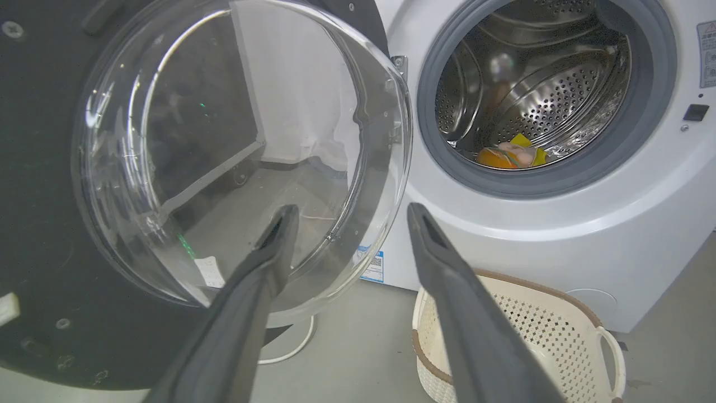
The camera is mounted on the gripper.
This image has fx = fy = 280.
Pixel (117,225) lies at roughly 17.8 centimetres from the camera.
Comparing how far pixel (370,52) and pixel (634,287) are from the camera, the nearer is pixel (370,52).
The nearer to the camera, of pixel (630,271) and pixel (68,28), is pixel (68,28).
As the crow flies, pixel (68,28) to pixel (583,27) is 85.6 centimetres.
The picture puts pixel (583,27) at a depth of 59.0 centimetres.
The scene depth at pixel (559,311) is 51.0 centimetres.
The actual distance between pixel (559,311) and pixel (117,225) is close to 66.9 centimetres.
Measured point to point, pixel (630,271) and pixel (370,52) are 59.6 centimetres apart.
